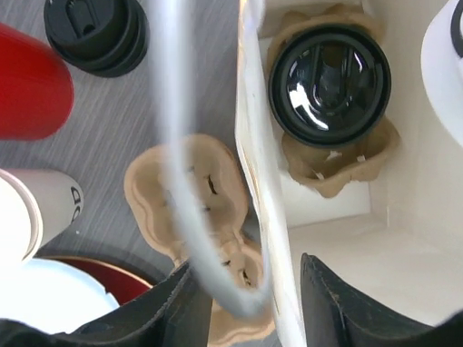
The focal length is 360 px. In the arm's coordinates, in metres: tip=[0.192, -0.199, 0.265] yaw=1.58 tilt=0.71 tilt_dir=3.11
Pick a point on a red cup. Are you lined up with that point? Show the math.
Red cup: pixel (22, 82)
Going straight down, the gripper lands at: (251, 192)
Offset right in the picture: about -0.188 m
Offset up in the picture: about 0.102 m
Picture right, in the arm's axes = (cos(yaw), sin(yaw)) = (cos(1.58), sin(1.58)) = (-0.009, 1.000)
Picture up, in the arm's axes = (-sin(yaw), cos(yaw)) = (-1.000, -0.009)
Move = offset right * picture right + offset up * picture up = -0.188 * (-0.009, 1.000) + 0.102 * (-1.000, -0.009) = (-0.100, -0.189) m
Goal = tip + move = (0.192, -0.199) + (-0.100, -0.189) = (0.092, -0.388) m
Distance to move = sqrt((-0.100)^2 + (-0.189)^2) = 0.214 m
Lined up (within 0.02 m)? 0.214 >= 0.02, so no
